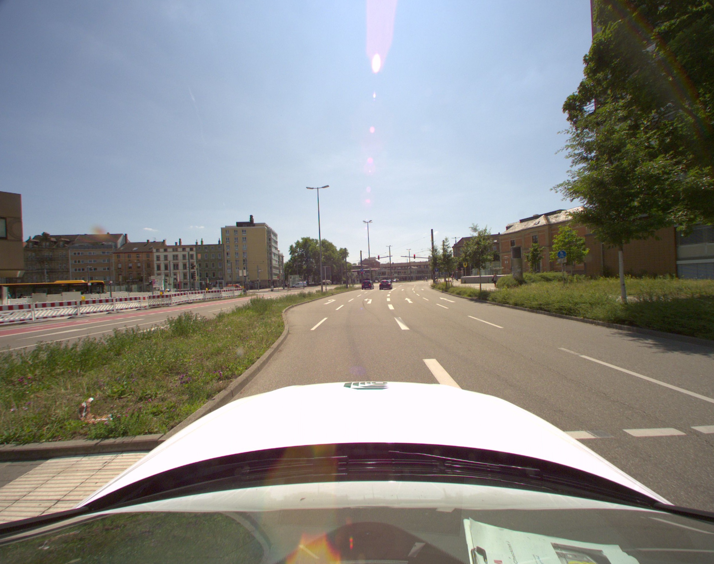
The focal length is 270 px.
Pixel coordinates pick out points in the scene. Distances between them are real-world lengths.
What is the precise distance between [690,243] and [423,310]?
75.3 ft

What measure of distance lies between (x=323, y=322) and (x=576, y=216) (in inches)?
367

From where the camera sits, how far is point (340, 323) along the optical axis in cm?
990

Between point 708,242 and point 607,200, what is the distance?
20.4 metres

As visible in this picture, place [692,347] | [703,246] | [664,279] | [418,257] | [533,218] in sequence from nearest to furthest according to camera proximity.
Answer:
[692,347] < [664,279] < [703,246] < [418,257] < [533,218]

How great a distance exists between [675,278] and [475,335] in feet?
67.2

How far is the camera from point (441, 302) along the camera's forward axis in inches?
707

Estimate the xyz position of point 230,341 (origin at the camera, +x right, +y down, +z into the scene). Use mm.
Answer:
(-3222, 1464, 6541)

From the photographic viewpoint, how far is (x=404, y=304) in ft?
56.6

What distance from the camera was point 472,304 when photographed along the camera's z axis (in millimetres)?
16366

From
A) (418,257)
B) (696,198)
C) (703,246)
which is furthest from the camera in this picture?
(418,257)

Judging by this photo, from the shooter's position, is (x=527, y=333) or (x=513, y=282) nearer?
(x=527, y=333)

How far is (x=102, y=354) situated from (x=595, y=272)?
35067 millimetres

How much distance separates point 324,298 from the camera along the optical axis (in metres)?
24.9

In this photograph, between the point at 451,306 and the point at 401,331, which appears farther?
the point at 451,306

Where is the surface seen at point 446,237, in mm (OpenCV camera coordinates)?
(10021, -4988, 31696)

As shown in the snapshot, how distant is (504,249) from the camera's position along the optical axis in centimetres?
6492

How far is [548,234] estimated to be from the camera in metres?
53.8

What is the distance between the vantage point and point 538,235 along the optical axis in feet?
196

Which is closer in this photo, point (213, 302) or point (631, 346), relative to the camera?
point (631, 346)

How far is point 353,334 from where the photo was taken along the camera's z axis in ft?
25.5

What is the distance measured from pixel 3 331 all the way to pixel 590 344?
20.4 m

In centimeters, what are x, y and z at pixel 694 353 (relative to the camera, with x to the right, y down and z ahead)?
(638, 138, 513)
